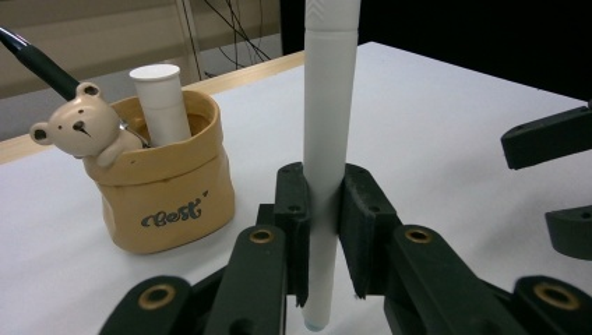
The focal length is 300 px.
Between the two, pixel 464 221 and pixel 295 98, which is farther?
pixel 295 98

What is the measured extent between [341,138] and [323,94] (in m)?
0.014

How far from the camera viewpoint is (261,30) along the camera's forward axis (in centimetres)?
171.1

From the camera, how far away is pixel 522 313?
0.179 ft

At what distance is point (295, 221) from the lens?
74 millimetres

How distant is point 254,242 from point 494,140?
0.292 metres

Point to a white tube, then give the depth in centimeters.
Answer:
[162,105], 17.1 centimeters

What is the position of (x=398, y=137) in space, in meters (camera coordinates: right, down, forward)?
(0.098, -0.029, 0.289)

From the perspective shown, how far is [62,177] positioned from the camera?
25.5cm

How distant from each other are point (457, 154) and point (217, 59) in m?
2.063

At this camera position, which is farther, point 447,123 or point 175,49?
point 175,49

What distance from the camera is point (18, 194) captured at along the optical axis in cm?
24.0

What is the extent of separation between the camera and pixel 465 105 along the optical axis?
1.099 ft

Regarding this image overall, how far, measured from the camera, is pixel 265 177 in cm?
24.8

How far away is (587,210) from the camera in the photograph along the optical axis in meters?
0.117

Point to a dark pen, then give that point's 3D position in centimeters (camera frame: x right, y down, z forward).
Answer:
(39, 63), at (-13.1, -5.3, 15.3)

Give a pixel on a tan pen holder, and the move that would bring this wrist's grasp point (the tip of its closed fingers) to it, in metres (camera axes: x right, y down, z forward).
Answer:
(165, 184), offset (-0.079, 0.002, 0.046)

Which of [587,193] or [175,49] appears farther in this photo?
[175,49]

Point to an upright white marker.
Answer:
[328, 126]

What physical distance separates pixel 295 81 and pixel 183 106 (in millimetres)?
238

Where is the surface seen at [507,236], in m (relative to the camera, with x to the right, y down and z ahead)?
(0.138, 0.045, 0.196)
